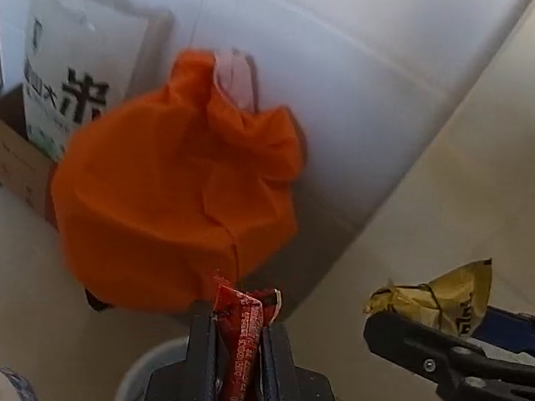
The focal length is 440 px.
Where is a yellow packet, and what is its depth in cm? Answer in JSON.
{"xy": [451, 304], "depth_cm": 18.5}
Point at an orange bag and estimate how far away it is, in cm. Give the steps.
Position in the image: (173, 192)
Opposite edges: (71, 271), (286, 109)
Size in pixels = √((286 - 71)² + (271 - 109)²) = 269 px
True size ≈ 37.9 cm
Distance from the camera = focal length · true size / size in pixels = 440 · 37.9 / 269 = 62.0 cm
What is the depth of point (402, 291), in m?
0.182
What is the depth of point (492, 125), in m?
0.368
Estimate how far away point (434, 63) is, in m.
0.485
